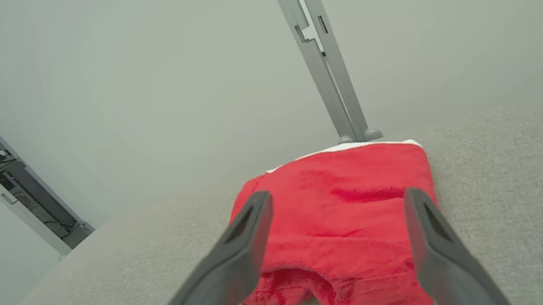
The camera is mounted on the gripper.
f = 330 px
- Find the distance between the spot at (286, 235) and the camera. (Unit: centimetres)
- About 23.3cm
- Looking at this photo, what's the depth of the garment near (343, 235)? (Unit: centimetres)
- About 21.6cm
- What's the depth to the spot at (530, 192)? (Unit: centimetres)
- About 21.4cm
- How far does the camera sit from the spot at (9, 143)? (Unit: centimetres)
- About 117.5cm
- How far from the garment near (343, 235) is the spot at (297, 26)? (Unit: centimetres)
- About 56.4cm
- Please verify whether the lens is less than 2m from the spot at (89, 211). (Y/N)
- Y
